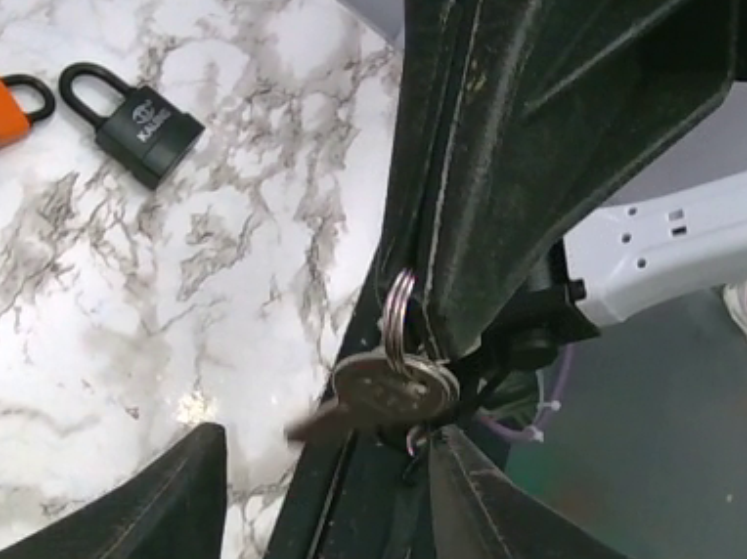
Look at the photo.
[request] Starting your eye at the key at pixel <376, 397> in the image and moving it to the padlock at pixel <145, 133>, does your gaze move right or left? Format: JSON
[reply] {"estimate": "left"}
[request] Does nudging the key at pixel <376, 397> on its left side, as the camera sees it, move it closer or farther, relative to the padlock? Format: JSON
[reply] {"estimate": "farther"}
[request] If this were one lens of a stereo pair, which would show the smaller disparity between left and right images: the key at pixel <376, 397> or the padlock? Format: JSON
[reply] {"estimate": "the padlock"}
